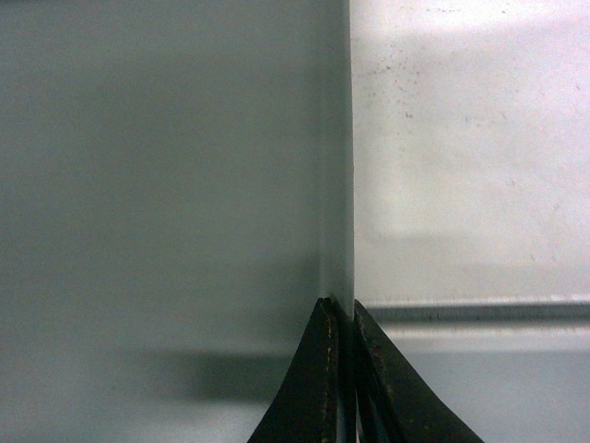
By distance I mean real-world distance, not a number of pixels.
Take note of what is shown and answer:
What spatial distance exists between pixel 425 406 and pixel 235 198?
79 millimetres

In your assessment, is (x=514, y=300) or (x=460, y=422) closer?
(x=460, y=422)

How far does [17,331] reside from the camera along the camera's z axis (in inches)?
4.52

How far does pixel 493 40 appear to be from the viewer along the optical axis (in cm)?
13.0

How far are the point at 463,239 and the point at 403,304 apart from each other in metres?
0.027

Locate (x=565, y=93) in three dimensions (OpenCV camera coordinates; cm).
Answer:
(8.7, -4.4, 12.2)

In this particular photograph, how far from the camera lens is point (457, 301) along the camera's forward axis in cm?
10.7

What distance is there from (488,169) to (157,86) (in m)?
0.116

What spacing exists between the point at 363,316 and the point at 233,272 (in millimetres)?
43

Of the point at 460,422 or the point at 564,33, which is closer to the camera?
the point at 460,422

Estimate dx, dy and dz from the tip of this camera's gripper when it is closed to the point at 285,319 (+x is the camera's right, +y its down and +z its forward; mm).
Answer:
(-14, 4, 5)

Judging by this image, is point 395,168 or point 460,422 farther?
point 395,168

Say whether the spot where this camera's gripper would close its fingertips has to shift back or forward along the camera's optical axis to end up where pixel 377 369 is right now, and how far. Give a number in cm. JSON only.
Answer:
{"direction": "back", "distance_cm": 2.9}

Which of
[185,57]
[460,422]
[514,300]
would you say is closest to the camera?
[460,422]

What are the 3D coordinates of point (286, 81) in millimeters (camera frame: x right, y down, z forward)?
(-5, -49, 125)

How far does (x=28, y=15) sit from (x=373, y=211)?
0.157 metres

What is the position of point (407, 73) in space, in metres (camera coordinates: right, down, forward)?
(0.037, -0.054, 0.130)

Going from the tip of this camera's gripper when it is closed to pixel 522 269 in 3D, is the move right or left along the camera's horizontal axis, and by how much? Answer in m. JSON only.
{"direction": "right", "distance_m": 0.055}

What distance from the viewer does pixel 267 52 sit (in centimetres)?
12.8

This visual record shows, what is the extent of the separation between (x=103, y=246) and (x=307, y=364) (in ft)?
0.269

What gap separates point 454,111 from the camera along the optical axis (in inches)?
4.89

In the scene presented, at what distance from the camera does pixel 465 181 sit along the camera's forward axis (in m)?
0.116

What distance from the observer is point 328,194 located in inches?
4.51

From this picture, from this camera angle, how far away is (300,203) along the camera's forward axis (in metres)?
0.114

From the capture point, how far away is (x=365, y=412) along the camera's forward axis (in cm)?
7.9

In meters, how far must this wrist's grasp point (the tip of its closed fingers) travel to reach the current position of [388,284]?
0.019

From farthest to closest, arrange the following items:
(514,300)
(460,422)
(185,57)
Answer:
(185,57) > (514,300) > (460,422)
